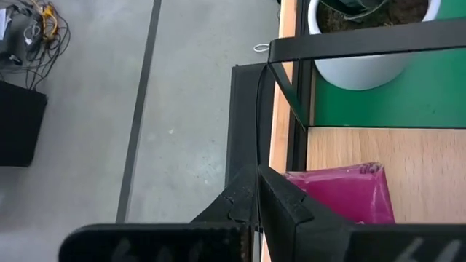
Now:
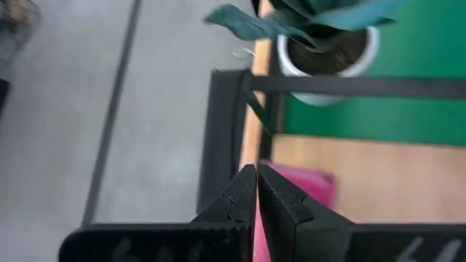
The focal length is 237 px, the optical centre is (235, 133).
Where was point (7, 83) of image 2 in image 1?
[45, 96]
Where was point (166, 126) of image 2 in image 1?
[190, 127]
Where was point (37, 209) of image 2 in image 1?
[75, 213]
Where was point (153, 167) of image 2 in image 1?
[179, 169]
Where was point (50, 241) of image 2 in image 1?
hidden
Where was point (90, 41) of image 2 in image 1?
[114, 50]
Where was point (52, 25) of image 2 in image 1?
[80, 38]
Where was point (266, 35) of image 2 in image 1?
out of view
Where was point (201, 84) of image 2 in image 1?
[222, 82]
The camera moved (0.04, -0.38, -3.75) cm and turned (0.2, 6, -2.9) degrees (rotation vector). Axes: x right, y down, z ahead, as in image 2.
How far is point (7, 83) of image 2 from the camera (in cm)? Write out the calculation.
Match in image 1: (45, 96)
Lens distortion: small
Corrected for the turn = (45, 96) rotated by (-0.2, -6, 2.9) degrees = (3, 82)
Parallax in x = 3 − 7 = -4 px, too small to triangulate
Depth by eye ≈ 176.3 cm
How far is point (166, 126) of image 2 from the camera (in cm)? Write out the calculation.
Match in image 1: (190, 127)
Lens distortion: small
Corrected for the turn = (190, 127) rotated by (-0.2, -6, 2.9) degrees = (164, 125)
Parallax in x = 164 − 166 = -2 px, too small to triangulate
Depth by eye ≈ 131.9 cm
